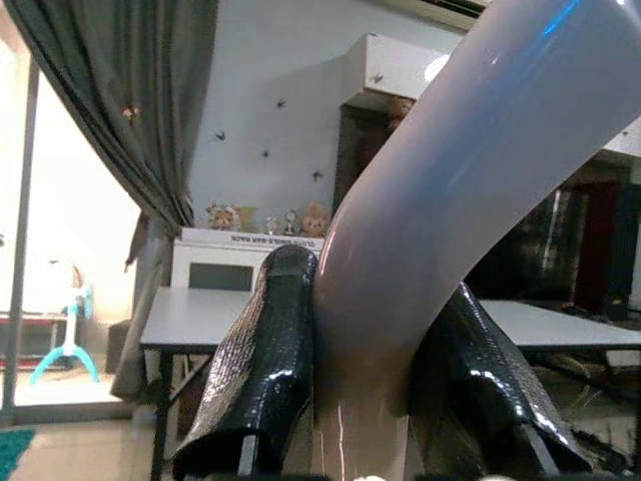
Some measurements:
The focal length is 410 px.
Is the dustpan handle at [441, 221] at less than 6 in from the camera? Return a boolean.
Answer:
True
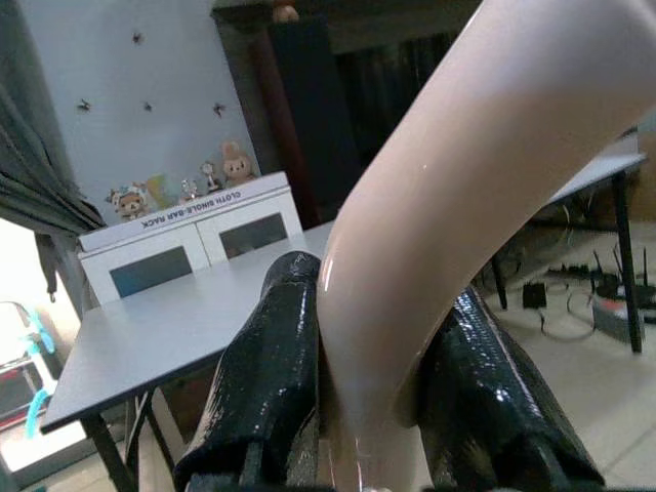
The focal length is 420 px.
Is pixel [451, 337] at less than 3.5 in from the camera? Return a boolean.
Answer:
True
